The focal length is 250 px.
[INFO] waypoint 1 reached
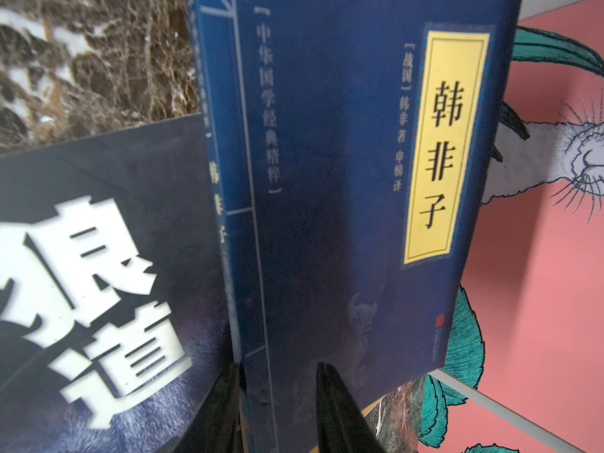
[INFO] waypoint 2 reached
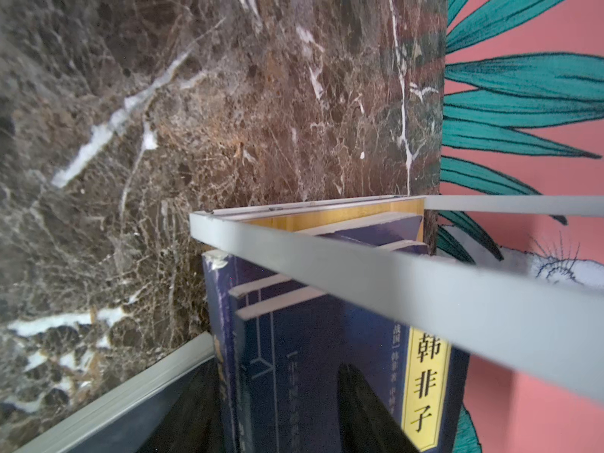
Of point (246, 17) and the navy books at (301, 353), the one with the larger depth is point (246, 17).
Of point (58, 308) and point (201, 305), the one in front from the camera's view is point (58, 308).
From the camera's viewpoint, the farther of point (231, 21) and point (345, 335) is point (231, 21).
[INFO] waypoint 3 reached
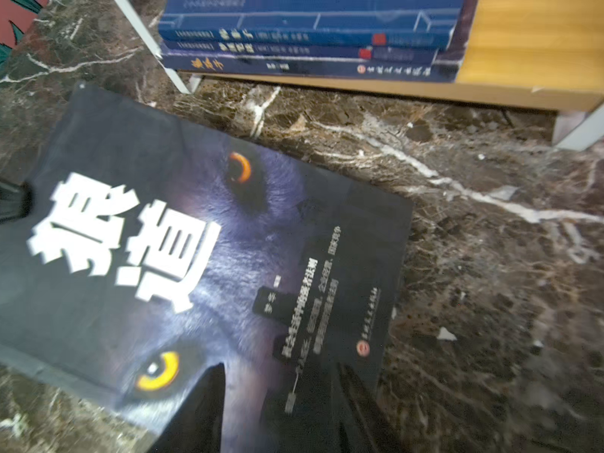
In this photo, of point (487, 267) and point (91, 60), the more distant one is point (91, 60).
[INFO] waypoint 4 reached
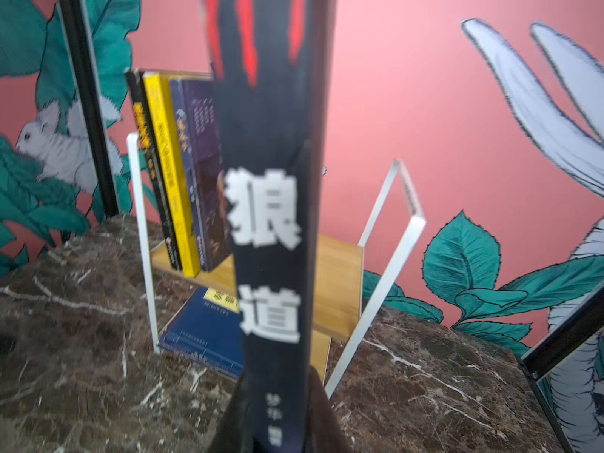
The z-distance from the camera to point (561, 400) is 23.0 inches.
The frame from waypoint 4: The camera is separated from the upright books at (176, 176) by 10.0 inches.
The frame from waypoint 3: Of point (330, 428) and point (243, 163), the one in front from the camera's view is point (330, 428).
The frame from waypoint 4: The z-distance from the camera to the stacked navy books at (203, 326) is 16.3 inches.
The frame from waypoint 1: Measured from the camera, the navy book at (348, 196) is 4.0 inches away.
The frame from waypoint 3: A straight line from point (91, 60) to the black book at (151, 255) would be 13.1 inches long.
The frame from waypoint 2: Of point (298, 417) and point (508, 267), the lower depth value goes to point (298, 417).
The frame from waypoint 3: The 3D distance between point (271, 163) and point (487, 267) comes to 5.2 inches.
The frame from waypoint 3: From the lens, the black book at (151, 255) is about 5.1 inches away.
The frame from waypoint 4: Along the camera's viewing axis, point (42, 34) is 19.4 inches out.
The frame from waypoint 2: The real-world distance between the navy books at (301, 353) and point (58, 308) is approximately 4.0 inches.
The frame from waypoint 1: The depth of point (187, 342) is 4.9 inches.
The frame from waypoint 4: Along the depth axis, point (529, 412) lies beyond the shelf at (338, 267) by 4.6 inches.
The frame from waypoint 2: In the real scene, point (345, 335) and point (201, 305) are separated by 3.2 inches, point to point.
